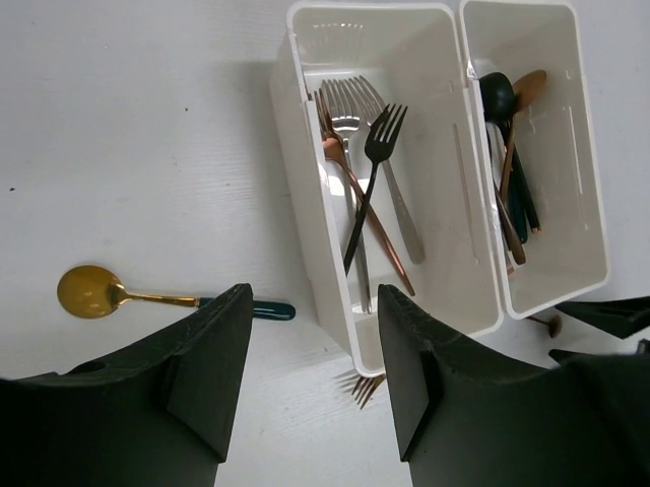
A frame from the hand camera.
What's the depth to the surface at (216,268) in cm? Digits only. 33.8
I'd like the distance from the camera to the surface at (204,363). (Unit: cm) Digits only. 9.5
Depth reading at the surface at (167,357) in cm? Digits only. 7.9
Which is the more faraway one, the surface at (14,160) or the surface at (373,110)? surface at (373,110)
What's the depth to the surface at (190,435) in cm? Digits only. 8.5
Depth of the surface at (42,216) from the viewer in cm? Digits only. 29.1
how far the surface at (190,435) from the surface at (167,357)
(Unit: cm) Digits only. 2.0
